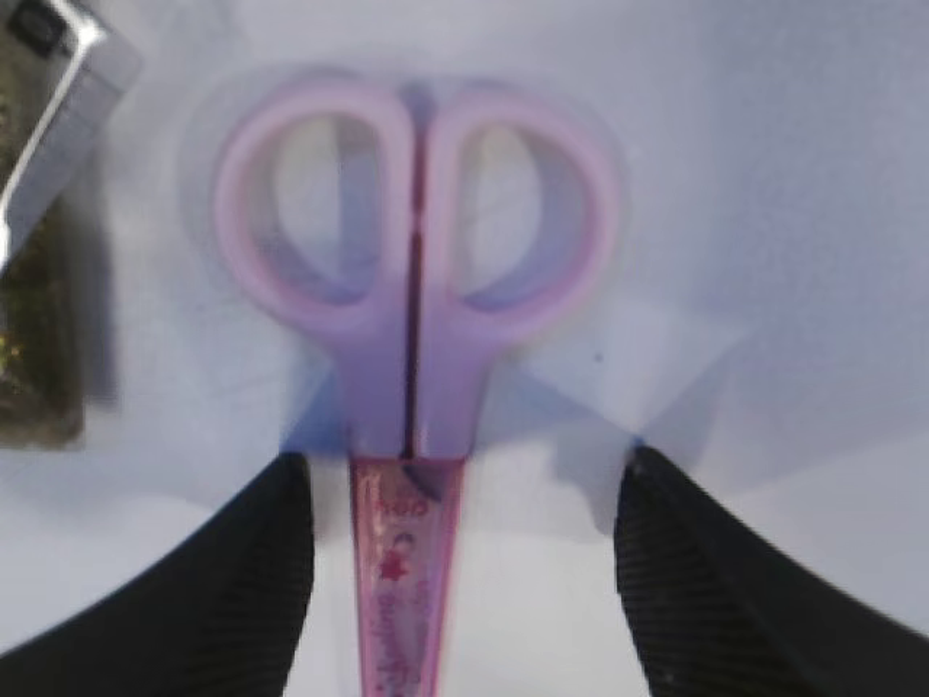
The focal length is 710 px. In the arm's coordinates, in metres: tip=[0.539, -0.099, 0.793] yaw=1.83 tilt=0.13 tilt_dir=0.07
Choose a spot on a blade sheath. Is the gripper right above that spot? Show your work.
Blade sheath: at (411, 567)
Where the gripper would land: (460, 470)
Gap right in the picture ≈ -0.008 m
Gap up in the picture ≈ -0.013 m
Picture right, in the arm's axes = (cos(yaw), sin(yaw)) = (cos(1.83), sin(1.83)) = (-0.256, 0.967)
Picture up, in the arm's axes = (-sin(yaw), cos(yaw)) = (-0.967, -0.256)
Move = gap right · picture right + gap up · picture up = -0.008 · (-0.256, 0.967) + (-0.013) · (-0.967, -0.256) = (0.015, -0.004) m
Goal = tip + move = (0.539, -0.099) + (0.015, -0.004) = (0.554, -0.103) m
Length of the move = √(0.015² + (-0.004)²) = 0.016 m
Lined up (within 0.02 m)? 0.016 < 0.02, so yes
